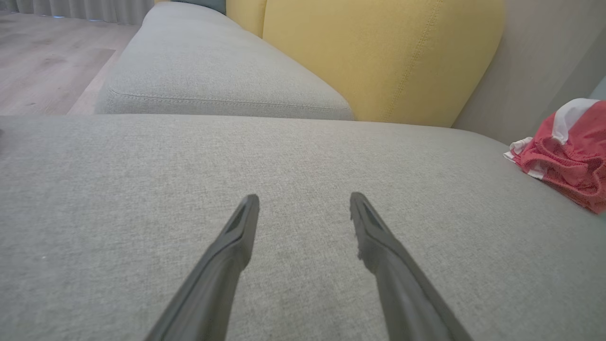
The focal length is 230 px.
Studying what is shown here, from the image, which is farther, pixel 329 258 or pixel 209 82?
pixel 209 82

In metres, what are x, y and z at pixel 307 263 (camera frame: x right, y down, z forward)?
(0.002, 0.048, 0.135)

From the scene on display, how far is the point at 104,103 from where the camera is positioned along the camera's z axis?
386 mm

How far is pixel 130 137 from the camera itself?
20.7cm

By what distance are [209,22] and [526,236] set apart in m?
1.377

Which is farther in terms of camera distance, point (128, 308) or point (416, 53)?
point (416, 53)

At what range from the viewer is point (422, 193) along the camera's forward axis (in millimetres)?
221

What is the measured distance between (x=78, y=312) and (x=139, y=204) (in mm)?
66

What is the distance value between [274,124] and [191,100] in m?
0.222

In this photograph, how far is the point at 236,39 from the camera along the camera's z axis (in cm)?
82.2

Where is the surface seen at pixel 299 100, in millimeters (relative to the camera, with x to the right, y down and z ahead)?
(-8, -183, 522)

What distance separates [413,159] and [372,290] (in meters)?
0.200

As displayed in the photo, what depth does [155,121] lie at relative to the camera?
0.818 feet

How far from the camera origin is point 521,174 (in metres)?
0.346

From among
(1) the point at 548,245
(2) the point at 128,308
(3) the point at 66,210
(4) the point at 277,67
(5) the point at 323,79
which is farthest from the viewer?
(5) the point at 323,79

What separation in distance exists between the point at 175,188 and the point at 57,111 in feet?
3.824

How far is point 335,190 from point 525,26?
2.496 feet

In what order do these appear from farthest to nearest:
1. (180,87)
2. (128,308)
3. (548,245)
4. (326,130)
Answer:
1. (180,87)
2. (326,130)
3. (548,245)
4. (128,308)

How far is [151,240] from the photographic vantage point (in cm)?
12.6

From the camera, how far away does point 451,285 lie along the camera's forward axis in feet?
0.475

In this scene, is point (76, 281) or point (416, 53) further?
point (416, 53)

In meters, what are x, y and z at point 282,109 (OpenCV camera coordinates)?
(-0.045, -0.156, 0.499)

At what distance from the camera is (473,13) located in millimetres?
485
